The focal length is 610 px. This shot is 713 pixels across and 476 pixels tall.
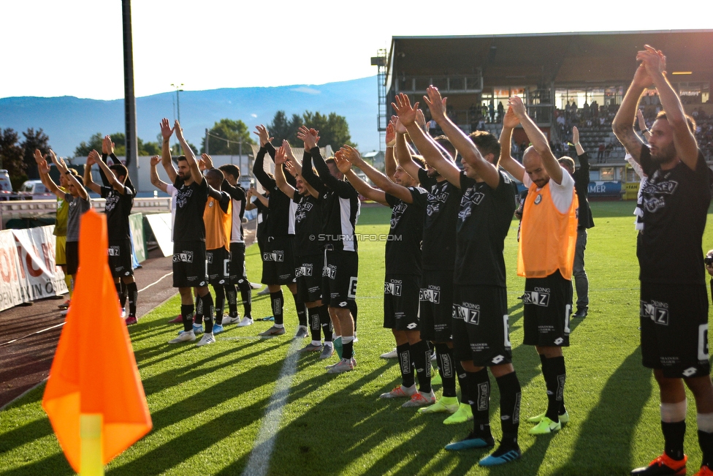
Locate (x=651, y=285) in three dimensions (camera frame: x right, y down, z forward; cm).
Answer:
(179, 29, 369)

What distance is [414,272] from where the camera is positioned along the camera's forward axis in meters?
5.55

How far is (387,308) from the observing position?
562 cm

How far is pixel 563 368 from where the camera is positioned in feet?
15.2

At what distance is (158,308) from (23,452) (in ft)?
21.1

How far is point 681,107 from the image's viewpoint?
3.56 meters

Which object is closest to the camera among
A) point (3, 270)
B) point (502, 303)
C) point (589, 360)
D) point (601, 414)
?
point (502, 303)

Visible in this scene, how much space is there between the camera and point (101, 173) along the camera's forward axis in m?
9.58

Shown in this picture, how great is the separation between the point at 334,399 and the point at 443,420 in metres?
1.09

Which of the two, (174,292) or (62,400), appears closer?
(62,400)

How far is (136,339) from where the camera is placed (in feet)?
27.8

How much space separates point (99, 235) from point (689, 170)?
3251mm

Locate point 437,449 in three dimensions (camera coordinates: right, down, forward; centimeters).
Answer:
(58, 151, 436)

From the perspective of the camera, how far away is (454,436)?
4605 millimetres

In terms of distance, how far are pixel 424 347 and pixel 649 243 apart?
2.32 meters

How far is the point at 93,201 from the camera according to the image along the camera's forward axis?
48.8ft

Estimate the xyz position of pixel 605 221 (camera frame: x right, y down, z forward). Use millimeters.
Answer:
(10272, -694, 25156)

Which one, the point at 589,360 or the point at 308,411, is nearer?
the point at 308,411

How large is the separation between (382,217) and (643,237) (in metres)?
29.8

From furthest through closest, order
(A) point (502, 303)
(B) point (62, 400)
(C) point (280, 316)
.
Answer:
(C) point (280, 316)
(A) point (502, 303)
(B) point (62, 400)

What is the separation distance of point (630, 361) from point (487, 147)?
3.36 m

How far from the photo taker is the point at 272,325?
9.27m

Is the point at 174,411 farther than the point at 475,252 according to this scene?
Yes
